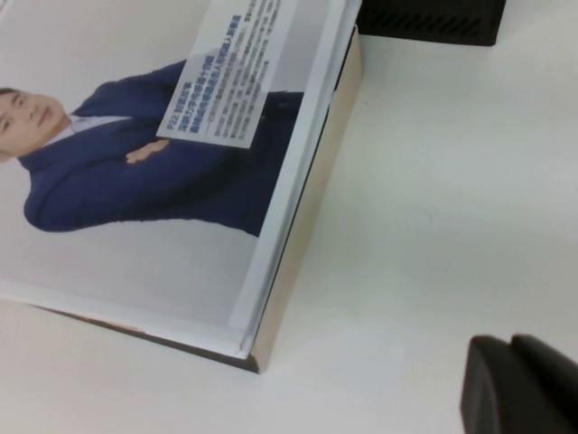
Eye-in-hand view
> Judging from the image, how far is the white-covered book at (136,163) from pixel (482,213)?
About 177 millimetres apart.
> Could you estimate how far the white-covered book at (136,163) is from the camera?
About 269 millimetres from the camera.
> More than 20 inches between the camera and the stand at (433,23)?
no
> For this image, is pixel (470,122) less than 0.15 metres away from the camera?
no
